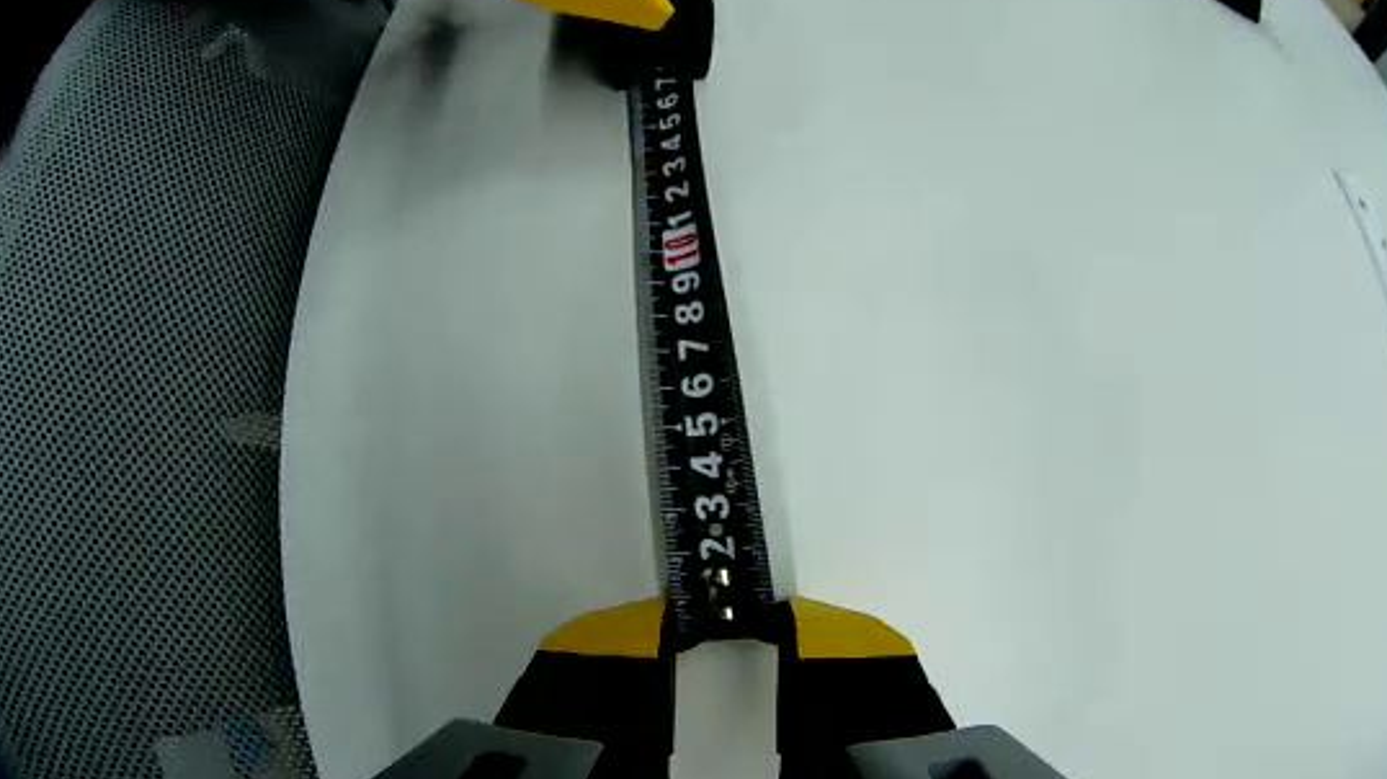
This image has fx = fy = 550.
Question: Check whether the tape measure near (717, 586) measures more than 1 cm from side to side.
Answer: Yes

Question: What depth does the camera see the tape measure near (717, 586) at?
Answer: 10.8 cm

